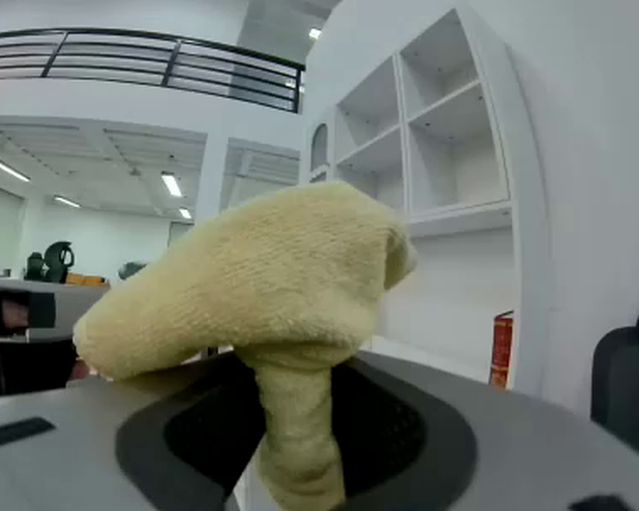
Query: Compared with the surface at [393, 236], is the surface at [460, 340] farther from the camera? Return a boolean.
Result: True
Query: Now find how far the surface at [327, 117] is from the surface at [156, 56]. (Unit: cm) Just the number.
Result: 257.9
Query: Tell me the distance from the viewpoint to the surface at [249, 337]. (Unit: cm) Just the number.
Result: 6.6
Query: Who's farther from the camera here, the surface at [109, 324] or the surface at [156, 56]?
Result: surface at [156, 56]
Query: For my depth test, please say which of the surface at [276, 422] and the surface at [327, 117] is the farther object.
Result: surface at [327, 117]
